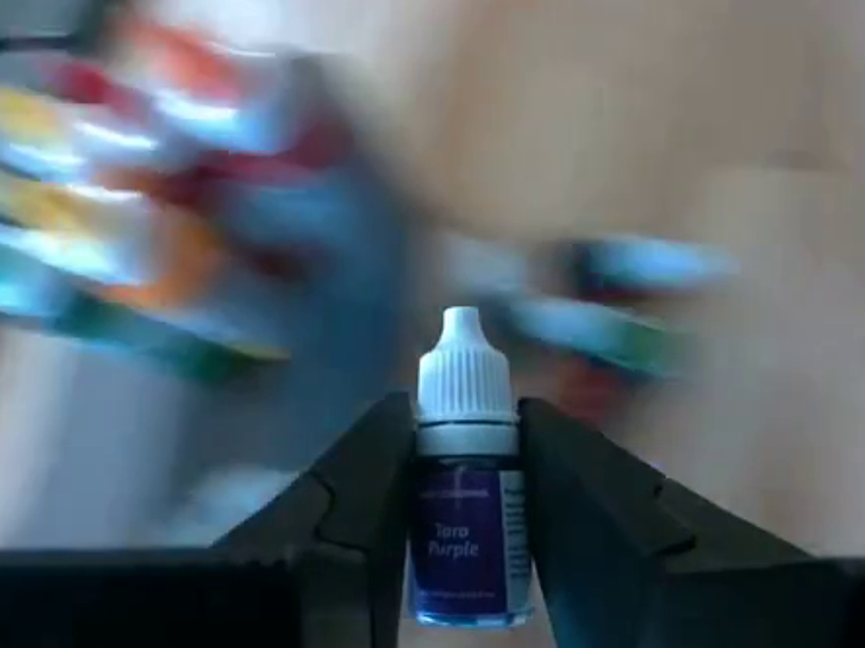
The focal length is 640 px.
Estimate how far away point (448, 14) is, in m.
0.278
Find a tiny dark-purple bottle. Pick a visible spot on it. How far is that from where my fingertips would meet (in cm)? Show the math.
Where the fingertips would meet: pixel (478, 430), depth ≈ 11.0 cm
Tiny dark-purple bottle: pixel (469, 490), depth ≈ 8.7 cm
Forward = object depth - fingertip depth = 8.7 - 11.0 = -2.3 cm
Right of the fingertips ≈ -0.3 cm
Down from the fingertips ≈ 0.5 cm
Total distance = √(forward² + right² + down²) = √((-2.3)² + (-0.3)² + 0.5²) = 2.4 cm
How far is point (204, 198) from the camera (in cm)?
20.4
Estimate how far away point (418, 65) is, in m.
0.277
